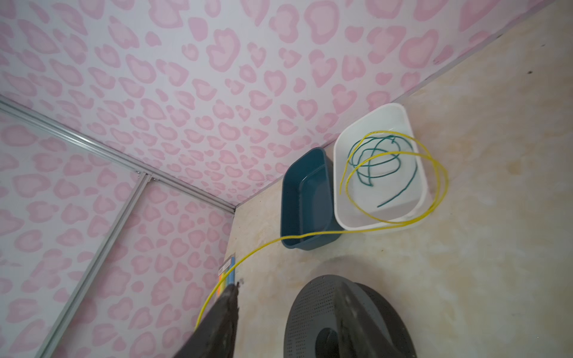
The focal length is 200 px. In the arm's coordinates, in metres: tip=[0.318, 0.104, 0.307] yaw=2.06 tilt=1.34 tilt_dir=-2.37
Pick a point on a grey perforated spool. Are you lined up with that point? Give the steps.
Grey perforated spool: pixel (311, 316)
Spot straight below the gripper: (471, 342)
Offset right in the image ≈ -0.192 m
Offset up in the image ≈ 0.044 m
Image right, in the arm's axes = (cos(yaw), sin(yaw)) = (cos(2.06), sin(2.06)) = (-0.470, 0.883)
Image up, in the arm's axes = (-sin(yaw), cos(yaw)) = (-0.883, -0.470)
Move = offset right * image right + offset up * image up = -0.192 * (-0.470, 0.883) + 0.044 * (-0.883, -0.470) = (0.051, -0.190) m
Goal = tip + move = (0.318, 0.104) + (0.051, -0.190) = (0.369, -0.086) m
Distance to move = sqrt(0.051^2 + (-0.190)^2) = 0.197 m
Lined up (within 0.02 m)? 0.197 >= 0.02, so no
